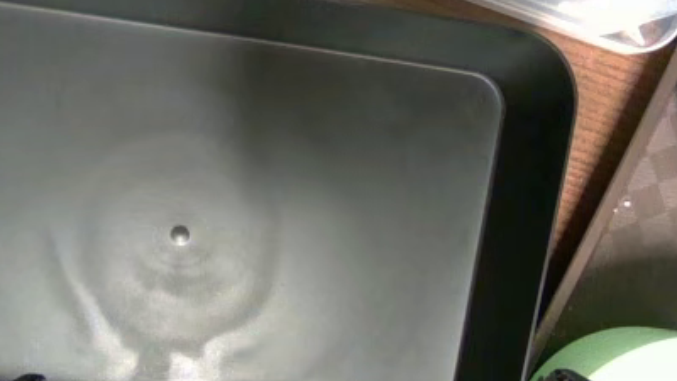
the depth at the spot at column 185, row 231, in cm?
~22.4 cm.
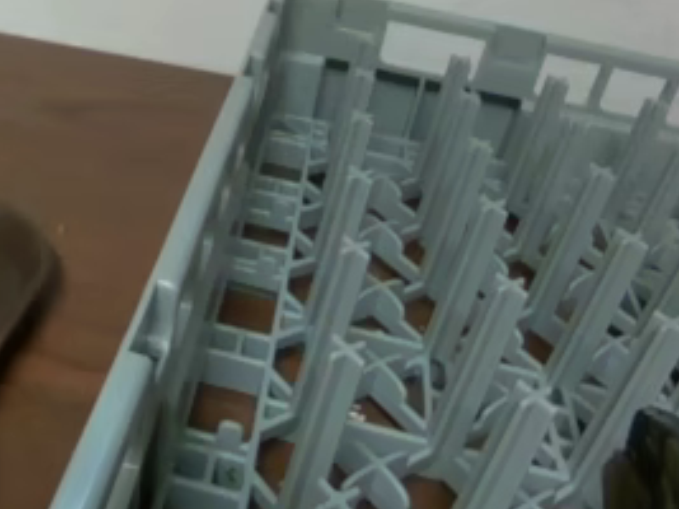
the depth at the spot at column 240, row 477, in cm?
~29.0 cm.
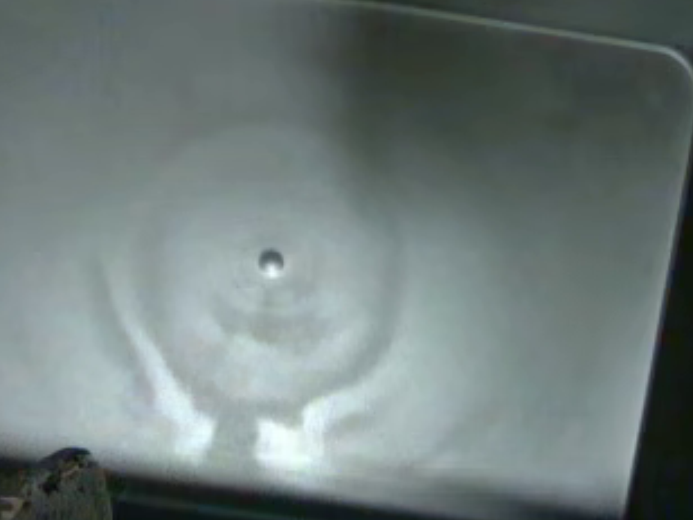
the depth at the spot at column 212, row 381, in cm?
~24.0 cm.
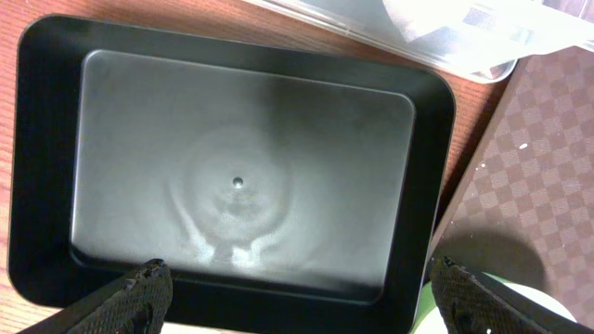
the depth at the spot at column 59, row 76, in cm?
~20.5 cm.
